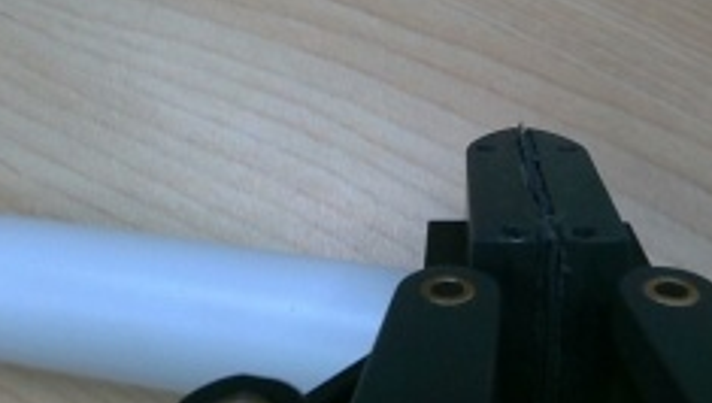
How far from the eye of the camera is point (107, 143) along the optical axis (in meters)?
0.151

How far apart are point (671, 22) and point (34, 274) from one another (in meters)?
0.137

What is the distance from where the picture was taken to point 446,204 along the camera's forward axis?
13.1 centimetres

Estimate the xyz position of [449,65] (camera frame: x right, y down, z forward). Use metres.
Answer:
(0.021, -0.030, 0.143)

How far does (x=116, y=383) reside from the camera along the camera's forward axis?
5.15 inches

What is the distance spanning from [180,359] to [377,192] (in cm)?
4.8

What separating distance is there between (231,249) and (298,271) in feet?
0.108

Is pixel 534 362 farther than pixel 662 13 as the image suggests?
No

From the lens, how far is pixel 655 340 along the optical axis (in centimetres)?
6.2

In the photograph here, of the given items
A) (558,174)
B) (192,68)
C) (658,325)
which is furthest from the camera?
(192,68)

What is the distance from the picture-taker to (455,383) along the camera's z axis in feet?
0.196

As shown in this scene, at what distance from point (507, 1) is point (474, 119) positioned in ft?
0.106

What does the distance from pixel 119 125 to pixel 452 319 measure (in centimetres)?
10.8

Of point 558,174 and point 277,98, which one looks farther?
point 277,98

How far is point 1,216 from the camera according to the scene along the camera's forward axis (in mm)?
142

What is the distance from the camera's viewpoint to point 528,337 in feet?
0.265

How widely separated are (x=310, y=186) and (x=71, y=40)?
0.072 metres

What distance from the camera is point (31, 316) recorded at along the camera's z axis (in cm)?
12.5

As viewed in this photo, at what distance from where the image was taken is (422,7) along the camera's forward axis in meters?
0.150

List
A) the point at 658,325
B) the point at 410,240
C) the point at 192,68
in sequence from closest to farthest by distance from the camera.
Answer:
1. the point at 658,325
2. the point at 410,240
3. the point at 192,68

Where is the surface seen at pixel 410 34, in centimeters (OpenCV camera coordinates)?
(1.3, -3.8, 14.8)

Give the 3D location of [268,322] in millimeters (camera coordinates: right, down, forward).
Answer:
(-12, 17, 96)

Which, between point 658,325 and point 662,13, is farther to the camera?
point 662,13
